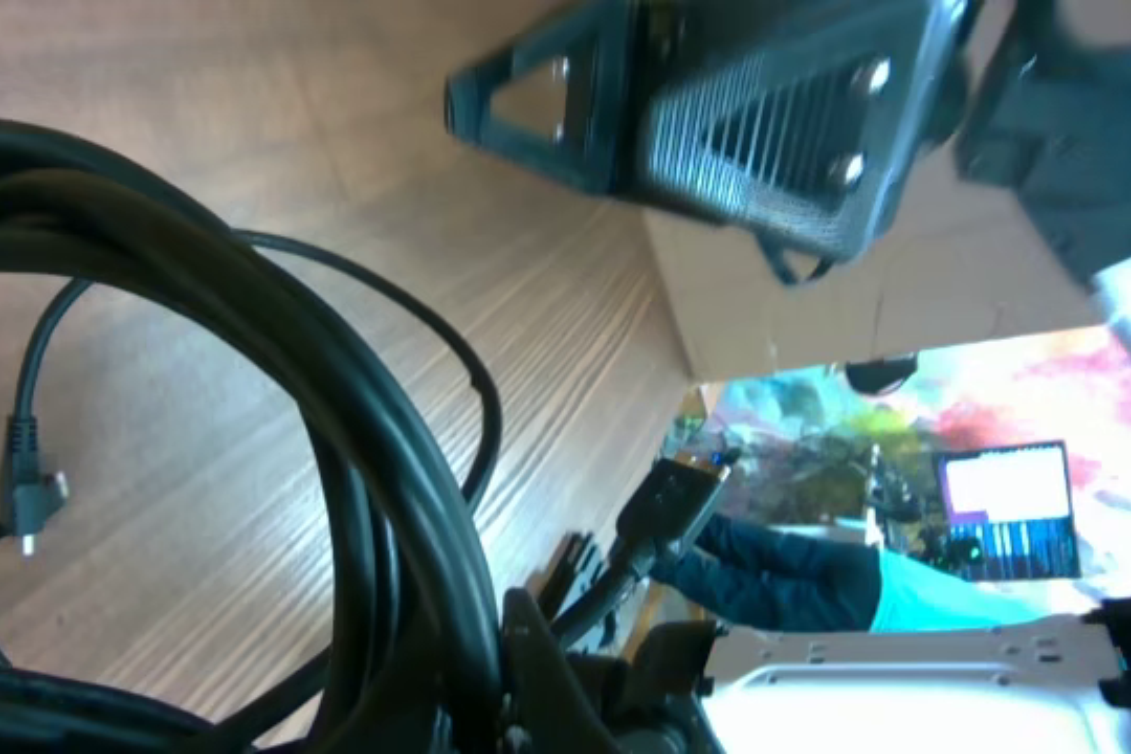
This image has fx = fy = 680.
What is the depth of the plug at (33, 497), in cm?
27.8
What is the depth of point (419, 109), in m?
0.513
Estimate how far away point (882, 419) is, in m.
2.225
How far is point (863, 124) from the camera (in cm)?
16.0
